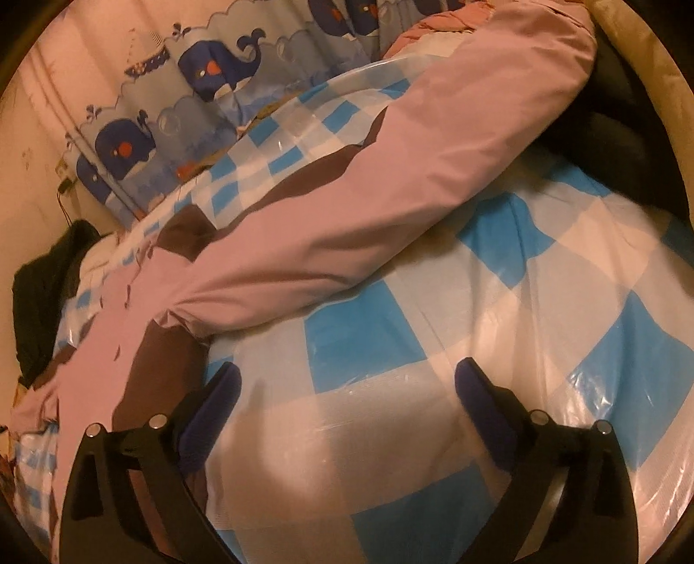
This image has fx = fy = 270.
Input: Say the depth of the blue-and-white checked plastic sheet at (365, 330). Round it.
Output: approx. 14 centimeters
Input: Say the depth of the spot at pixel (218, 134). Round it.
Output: approx. 67 centimeters
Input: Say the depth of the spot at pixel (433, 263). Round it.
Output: approx. 15 centimeters
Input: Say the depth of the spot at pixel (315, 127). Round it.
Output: approx. 42 centimeters
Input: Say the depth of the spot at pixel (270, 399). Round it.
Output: approx. 13 centimeters
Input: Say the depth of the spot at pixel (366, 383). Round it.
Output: approx. 12 centimeters
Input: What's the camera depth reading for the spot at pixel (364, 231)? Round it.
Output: approx. 14 centimeters
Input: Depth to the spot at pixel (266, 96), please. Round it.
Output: approx. 62 centimeters
